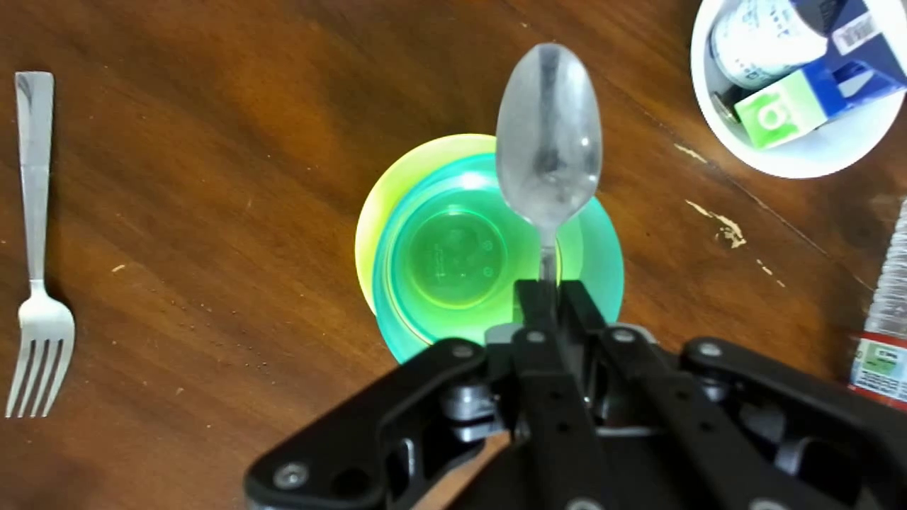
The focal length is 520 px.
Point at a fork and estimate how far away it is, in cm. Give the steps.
Location: (45, 316)
Edge pixels: (39, 406), (48, 73)
Span in pixels = √((48 - 39)² + (406 - 73)²) = 333 px
True span ≈ 18.2 cm
Distance = focal length × true span / span in pixels = 520 × 18.2 / 333 = 28.4 cm
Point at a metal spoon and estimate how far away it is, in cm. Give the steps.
Location: (549, 125)
Edge pixels: (496, 163), (601, 163)
Span in pixels = 601 - 496 = 105 px
True span ≈ 3.5 cm
Distance = focal length × true span / span in pixels = 520 × 3.5 / 105 = 17.3 cm
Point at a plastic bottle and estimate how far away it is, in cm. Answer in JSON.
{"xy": [880, 360], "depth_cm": 30.9}
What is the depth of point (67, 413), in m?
0.30
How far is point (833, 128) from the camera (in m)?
0.32
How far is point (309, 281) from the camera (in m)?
0.31
